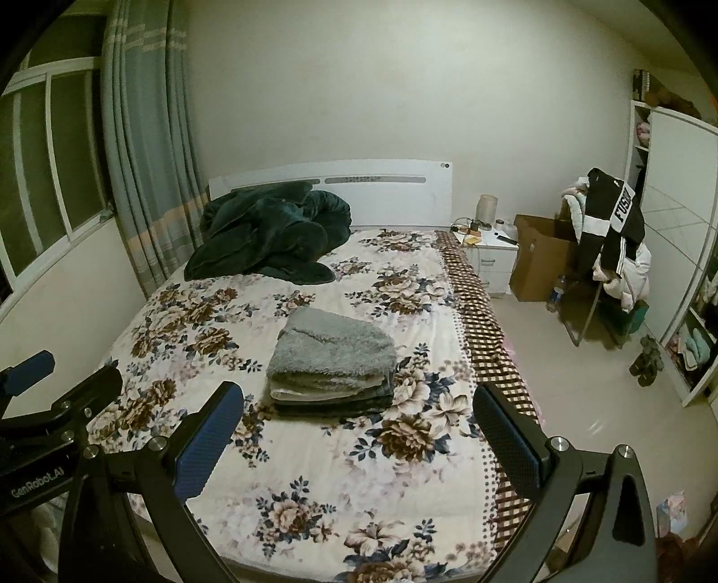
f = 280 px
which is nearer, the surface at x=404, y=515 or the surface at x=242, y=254 The surface at x=404, y=515.
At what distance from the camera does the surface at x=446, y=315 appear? 96.4 centimetres.
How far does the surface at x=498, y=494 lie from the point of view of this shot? 44.9 centimetres.
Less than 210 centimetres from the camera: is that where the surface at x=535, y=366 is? Yes.
